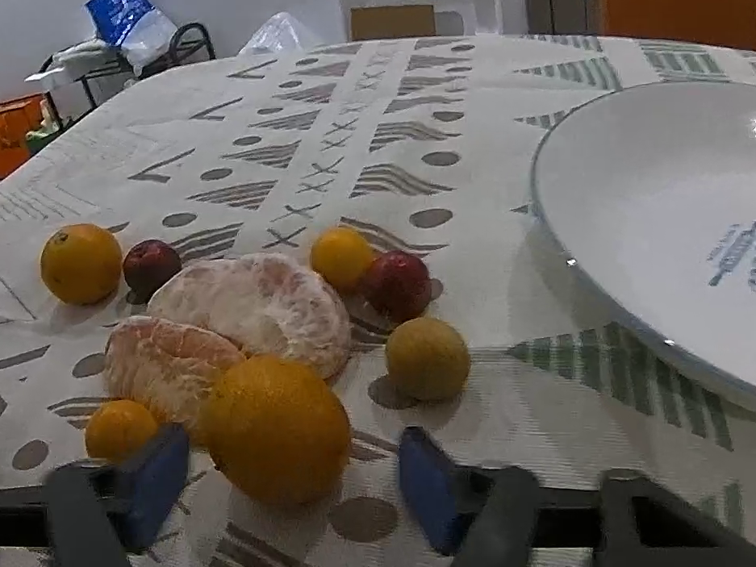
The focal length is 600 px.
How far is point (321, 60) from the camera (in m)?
0.464
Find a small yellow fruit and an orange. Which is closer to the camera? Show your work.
Small yellow fruit: pixel (428, 362), depth ~ 17.7 cm
Orange: pixel (339, 256), depth ~ 22.5 cm
Depths: 17.7 < 22.5
Closer: small yellow fruit
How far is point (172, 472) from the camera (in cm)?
11.2
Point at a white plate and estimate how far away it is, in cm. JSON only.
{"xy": [751, 227], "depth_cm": 19.8}
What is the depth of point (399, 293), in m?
0.207
